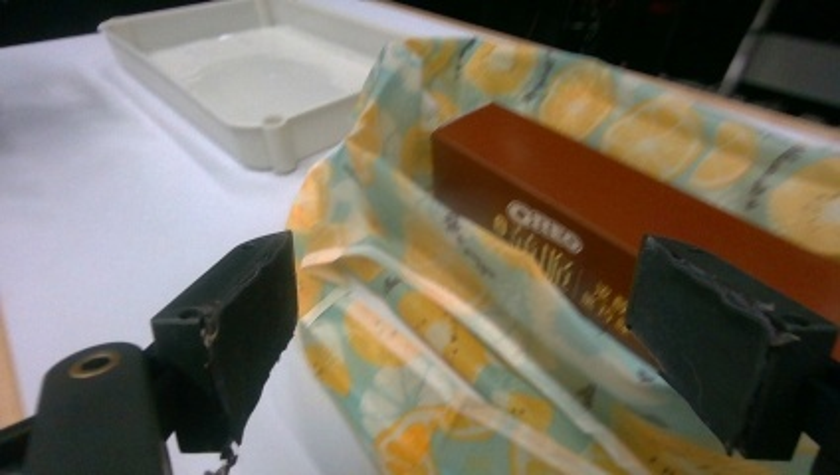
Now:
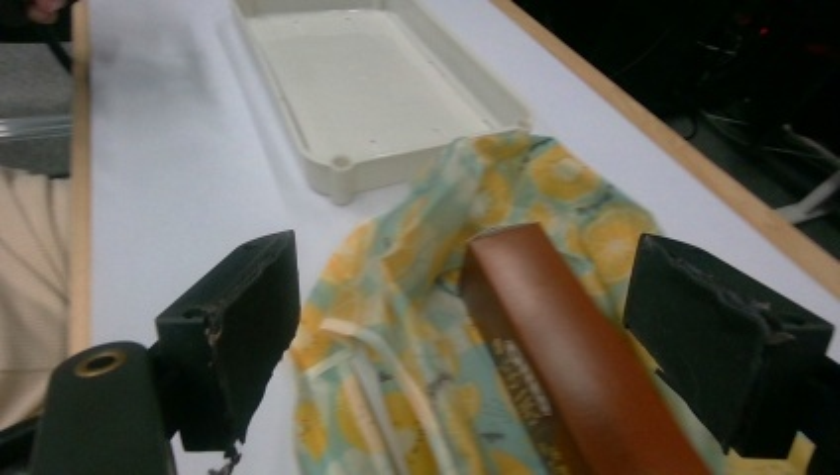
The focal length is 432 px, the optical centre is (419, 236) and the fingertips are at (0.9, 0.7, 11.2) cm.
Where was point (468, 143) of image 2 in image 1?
[398, 42]
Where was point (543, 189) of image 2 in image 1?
[485, 88]
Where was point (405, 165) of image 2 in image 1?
[336, 121]
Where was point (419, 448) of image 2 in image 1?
[457, 334]
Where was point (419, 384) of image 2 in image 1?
[432, 279]
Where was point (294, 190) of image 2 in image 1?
[230, 174]
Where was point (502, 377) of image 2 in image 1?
[521, 249]
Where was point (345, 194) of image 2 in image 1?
[288, 161]
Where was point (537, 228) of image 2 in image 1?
[494, 107]
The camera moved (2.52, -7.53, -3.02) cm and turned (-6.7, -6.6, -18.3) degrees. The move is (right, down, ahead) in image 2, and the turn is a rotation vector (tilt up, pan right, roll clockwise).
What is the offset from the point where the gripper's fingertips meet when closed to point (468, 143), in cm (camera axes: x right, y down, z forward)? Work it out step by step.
Same point in image 1: (398, 42)
Lens distortion: small
With the camera's turn undone = (398, 42) rotated by (6.7, 6.6, 18.3) degrees = (522, -12)
Disparity in y = -12 - 143 = -155 px
Pixels from centre = -12 - 236 = -248 px
Depth = (focal length · move down - pixels from centre · move ahead) / disparity = (432 · (-7.53) - (-248) · (-3.02)) / (-155) = (-3252.96 - 748.96) / (-155) = -4001.92 / (-155) = 25.8 cm
Right of the camera = (x - centre x) · depth / focal length = (468 - 419) · 25.8 / 432 = 2.9 cm
Down from the camera = (y - centre y) · depth / focal length = (143 - 236) · 25.8 / 432 = -5.6 cm
From the fingertips = (right, down, depth) - fingertips = (2.9, -5.6, 25.8) - (0.9, 0.7, 11.2) = (2.0, -6.3, 14.6) cm
Is that point where the fingertips would close? no
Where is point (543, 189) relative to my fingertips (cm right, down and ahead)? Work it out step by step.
Same point in image 1: (485, 88)
Lens distortion: small
With the camera's turn undone = (485, 88) rotated by (6.7, 6.6, 18.3) degrees = (596, 63)
Disparity in y = 63 - 189 = -126 px
Pixels from centre = 63 - 236 = -173 px
Depth = (focal length · move down - pixels from centre · move ahead) / disparity = (432 · (-7.53) - (-173) · (-3.02)) / (-126) = (-3252.96 - 522.46) / (-126) = -3775.42 / (-126) = 30.0 cm
Right of the camera = (x - centre x) · depth / focal length = (543 - 419) · 30.0 / 432 = 8.6 cm
Down from the camera = (y - centre y) · depth / focal length = (189 - 236) · 30.0 / 432 = -3.3 cm
From the fingertips = (right, down, depth) - fingertips = (8.6, -3.3, 30.0) - (0.9, 0.7, 11.2) = (7.7, -4.0, 18.8) cm
Is that point where the fingertips would close? no
